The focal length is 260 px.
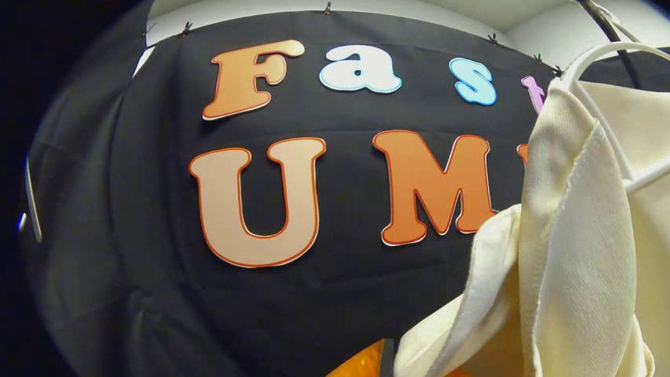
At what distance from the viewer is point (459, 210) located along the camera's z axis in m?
0.551

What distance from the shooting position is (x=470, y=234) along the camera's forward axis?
53.9cm

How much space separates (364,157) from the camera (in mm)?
561

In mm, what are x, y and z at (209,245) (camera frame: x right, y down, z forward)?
(-294, 132, 513)

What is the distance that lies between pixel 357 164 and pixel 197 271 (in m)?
0.479

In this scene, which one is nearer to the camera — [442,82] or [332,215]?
[332,215]

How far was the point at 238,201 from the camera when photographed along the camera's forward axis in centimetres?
52.3

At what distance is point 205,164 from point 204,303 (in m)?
0.371

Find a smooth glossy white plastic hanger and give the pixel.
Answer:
(668, 163)

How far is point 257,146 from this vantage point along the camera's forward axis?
54.9cm

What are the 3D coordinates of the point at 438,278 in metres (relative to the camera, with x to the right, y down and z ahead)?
(0.242, 0.241, 0.523)

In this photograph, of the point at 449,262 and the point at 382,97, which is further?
the point at 382,97

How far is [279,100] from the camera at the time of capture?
0.585 m

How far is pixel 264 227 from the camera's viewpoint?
517 mm

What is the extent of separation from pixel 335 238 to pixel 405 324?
0.969 feet

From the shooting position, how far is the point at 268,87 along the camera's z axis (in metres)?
0.595

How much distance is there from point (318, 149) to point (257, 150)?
140 millimetres
